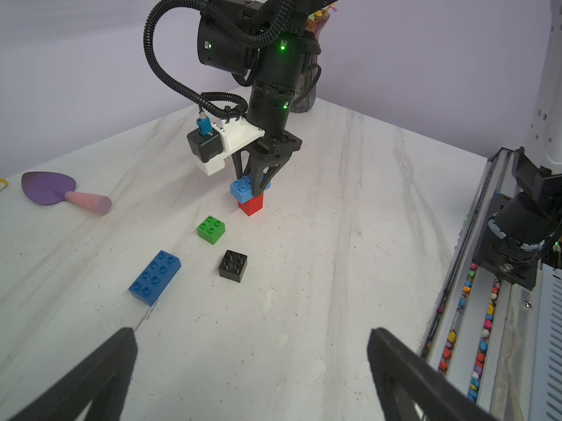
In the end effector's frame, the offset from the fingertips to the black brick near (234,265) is 1.3 inches to the left, 5.2 inches down and 8.0 inches forward.
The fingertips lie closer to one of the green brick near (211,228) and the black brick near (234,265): the black brick.
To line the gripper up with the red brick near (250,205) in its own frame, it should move 0.4 inches to the left and 3.7 inches down.
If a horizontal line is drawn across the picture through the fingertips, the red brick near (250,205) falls above it.
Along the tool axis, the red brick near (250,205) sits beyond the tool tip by 12.0 inches.
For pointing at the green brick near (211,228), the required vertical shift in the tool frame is down.
